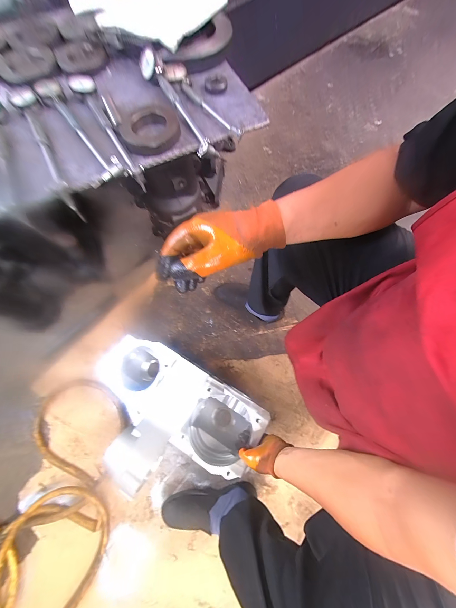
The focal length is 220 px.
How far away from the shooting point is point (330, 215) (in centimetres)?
29.2

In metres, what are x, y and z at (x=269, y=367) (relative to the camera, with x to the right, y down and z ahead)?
(0.143, 0.215, 0.755)

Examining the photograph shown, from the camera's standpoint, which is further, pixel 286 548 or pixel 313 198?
pixel 286 548

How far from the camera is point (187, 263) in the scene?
0.869 ft

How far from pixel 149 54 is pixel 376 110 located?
4.116 feet

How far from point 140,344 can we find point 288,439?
1.778 ft

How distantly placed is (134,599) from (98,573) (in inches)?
4.51

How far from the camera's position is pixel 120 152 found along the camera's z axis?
45.1 cm

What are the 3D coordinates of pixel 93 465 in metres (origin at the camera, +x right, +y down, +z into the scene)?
(-0.414, 0.495, 0.680)

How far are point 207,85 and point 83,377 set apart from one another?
920 millimetres

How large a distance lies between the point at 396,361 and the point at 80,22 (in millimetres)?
1082

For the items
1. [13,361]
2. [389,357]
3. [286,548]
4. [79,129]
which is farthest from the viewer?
[13,361]

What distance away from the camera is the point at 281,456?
45.6 cm

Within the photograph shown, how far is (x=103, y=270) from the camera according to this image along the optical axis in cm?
100.6

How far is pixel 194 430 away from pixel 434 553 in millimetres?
500

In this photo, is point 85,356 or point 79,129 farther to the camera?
point 85,356

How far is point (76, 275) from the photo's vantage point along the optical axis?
2.544ft

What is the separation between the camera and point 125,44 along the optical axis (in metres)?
0.52

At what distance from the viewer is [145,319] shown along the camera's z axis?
821mm

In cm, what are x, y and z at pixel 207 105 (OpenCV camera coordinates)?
(-4.3, -42.3, 47.2)

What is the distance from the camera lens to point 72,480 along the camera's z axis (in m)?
0.66

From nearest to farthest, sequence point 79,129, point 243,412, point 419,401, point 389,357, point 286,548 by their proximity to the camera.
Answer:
point 419,401 < point 389,357 < point 286,548 < point 79,129 < point 243,412

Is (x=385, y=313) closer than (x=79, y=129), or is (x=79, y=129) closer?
(x=385, y=313)
